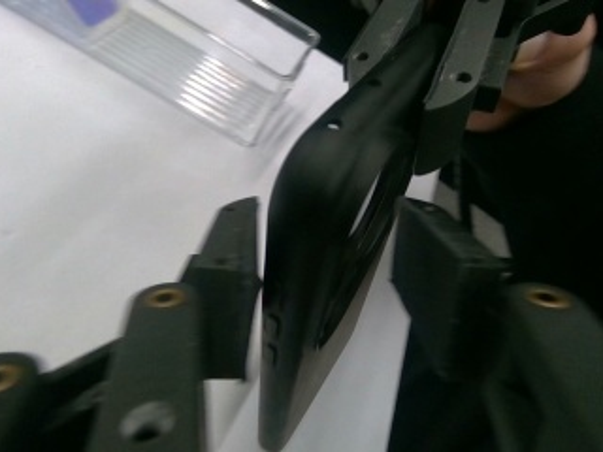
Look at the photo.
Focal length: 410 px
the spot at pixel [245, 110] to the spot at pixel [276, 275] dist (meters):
0.301
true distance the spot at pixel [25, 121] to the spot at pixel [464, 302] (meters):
0.293
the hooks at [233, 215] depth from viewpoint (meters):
No hooks in view
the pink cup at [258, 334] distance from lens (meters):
No pink cup in this image
